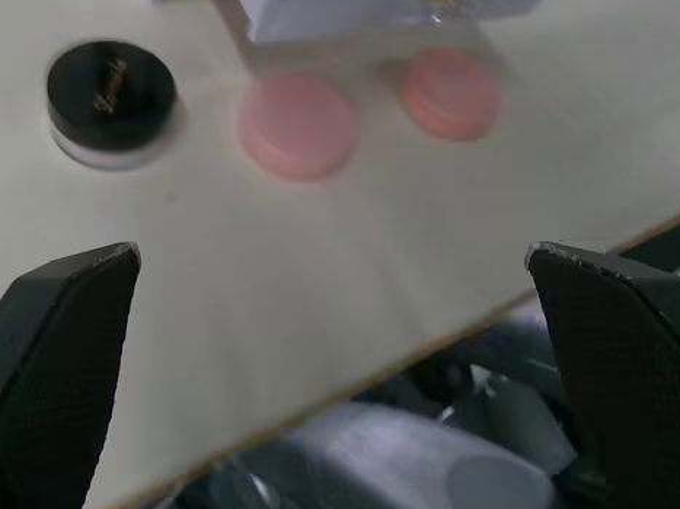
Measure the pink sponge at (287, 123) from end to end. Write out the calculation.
Physical size ≈ 5.5 cm
Endpoints: (244, 107), (353, 148)
Size in pixels = √((353 - 244)² + (148 - 107)²) = 116 px
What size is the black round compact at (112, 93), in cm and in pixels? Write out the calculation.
Physical size ≈ 5.6 cm
Endpoints: (112, 41), (112, 169)
Size in pixels = 169 - 41 = 128 px
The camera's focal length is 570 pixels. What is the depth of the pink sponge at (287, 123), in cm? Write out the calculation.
Distance = focal length · physical size / size in pixels = 570 · 5.5 / 116 = 27.0 cm
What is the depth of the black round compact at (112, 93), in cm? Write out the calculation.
Distance = focal length · physical size / size in pixels = 570 · 5.6 / 128 = 24.9 cm
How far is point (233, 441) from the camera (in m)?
0.206
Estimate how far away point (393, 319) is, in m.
0.248
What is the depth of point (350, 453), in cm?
41.2
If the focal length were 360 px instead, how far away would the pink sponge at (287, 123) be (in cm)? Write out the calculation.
Distance = focal length · physical size / size in pixels = 360 · 5.5 / 116 = 17.1 cm
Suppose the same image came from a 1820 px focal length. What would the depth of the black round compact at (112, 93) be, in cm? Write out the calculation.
Distance = focal length · physical size / size in pixels = 1820 · 5.6 / 128 = 79.6 cm
